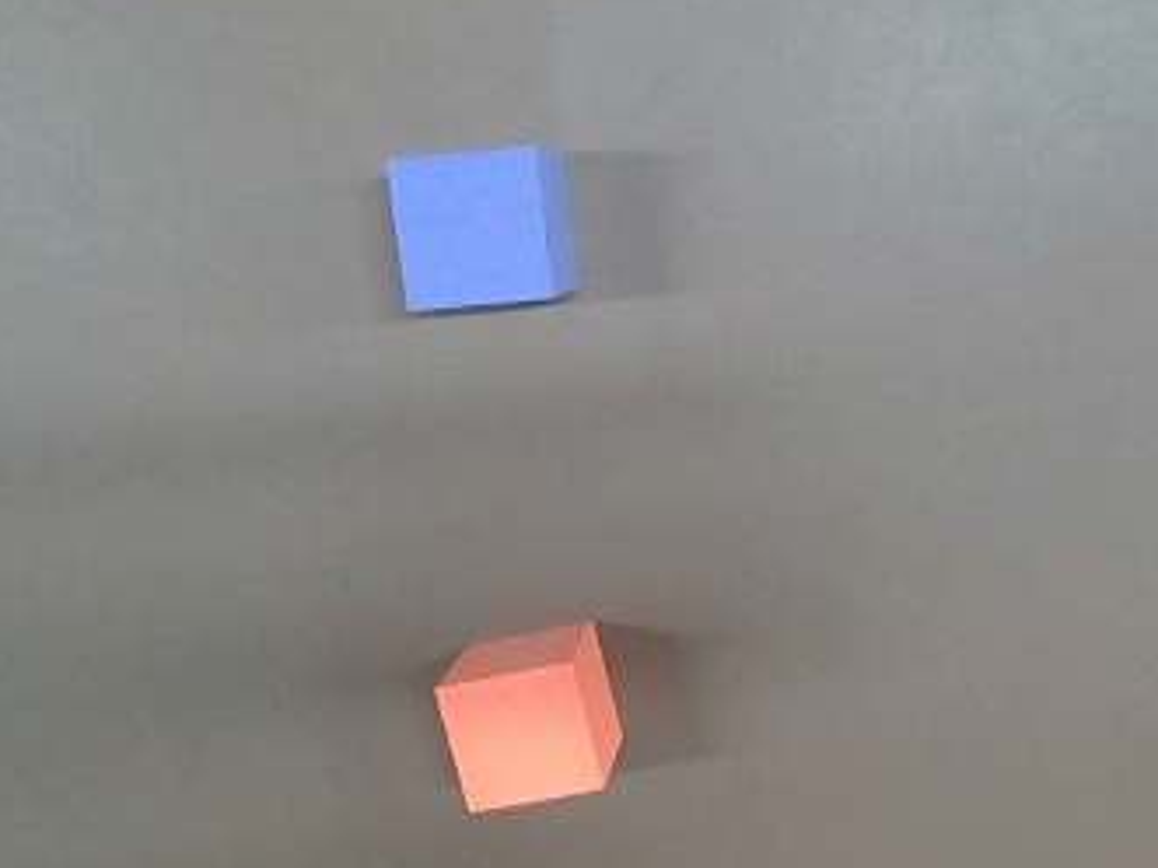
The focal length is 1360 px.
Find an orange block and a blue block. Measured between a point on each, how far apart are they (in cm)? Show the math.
Orange block: pixel (526, 705), depth ≈ 58.7 cm
Blue block: pixel (484, 236), depth ≈ 53.3 cm
Offset across the image ≈ 19.2 cm
Depth offset = 58.7 − 53.3 = 5.4 cm
Distance = √(offset across the image² + depth offset²) = √(19.2² + 5.4²) = 19.9 cm
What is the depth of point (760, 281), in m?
0.597
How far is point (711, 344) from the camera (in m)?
0.604
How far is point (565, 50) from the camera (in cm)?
57.4
